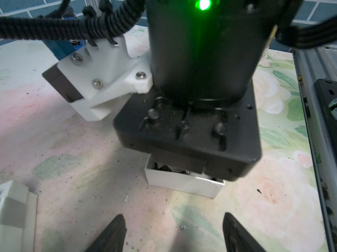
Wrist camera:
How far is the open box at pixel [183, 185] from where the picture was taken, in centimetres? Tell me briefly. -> It's about 13.0 cm away.
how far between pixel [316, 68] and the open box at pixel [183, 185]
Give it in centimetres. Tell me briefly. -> The distance is about 39.8 cm.
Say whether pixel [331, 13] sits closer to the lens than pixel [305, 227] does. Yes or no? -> no
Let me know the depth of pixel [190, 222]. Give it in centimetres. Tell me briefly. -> 12.2 cm from the camera.
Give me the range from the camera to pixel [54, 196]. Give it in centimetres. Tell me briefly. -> The camera is 14.0 cm from pixel [54, 196].
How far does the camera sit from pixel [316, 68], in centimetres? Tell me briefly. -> 30.8 cm or so.
